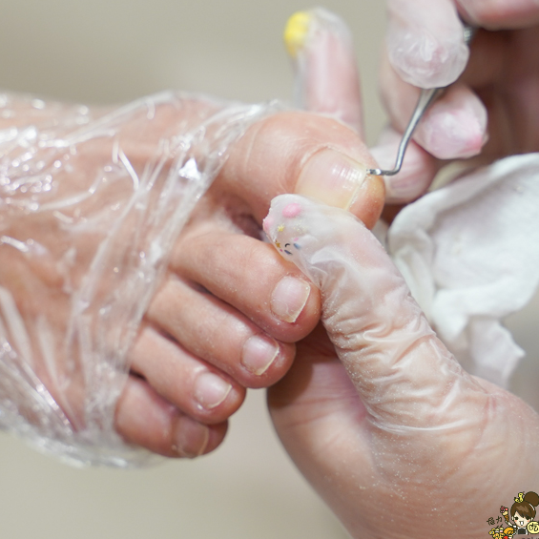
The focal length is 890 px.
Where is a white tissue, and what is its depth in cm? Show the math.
Pixel: (482, 255)
Edges: (451, 350), (516, 155)
Span in the image = sqrt((516 - 451)**2 + (350 - 155)**2) = 206 px
Actual span ~ 5.5 cm
Depth = focal length * actual span / span in the image = 890 * 5.5 / 206 = 23.8 cm
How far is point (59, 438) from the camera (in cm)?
26.3
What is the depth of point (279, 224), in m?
0.201
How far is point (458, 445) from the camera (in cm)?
20.0
